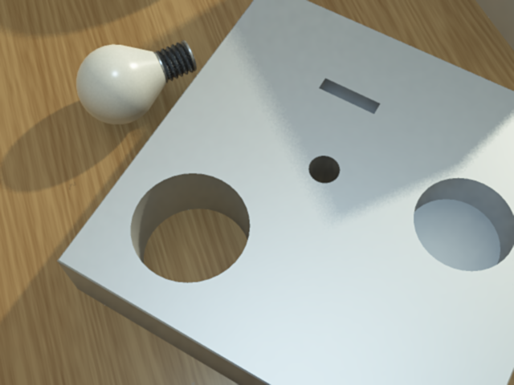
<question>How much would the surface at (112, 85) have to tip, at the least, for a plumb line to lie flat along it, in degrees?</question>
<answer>54</answer>
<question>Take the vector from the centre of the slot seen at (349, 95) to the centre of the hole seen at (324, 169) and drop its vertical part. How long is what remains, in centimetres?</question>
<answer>3.3</answer>
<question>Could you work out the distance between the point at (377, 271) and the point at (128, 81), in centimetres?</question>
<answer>11.8</answer>
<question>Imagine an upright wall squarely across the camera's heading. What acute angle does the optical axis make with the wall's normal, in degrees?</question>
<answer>64</answer>
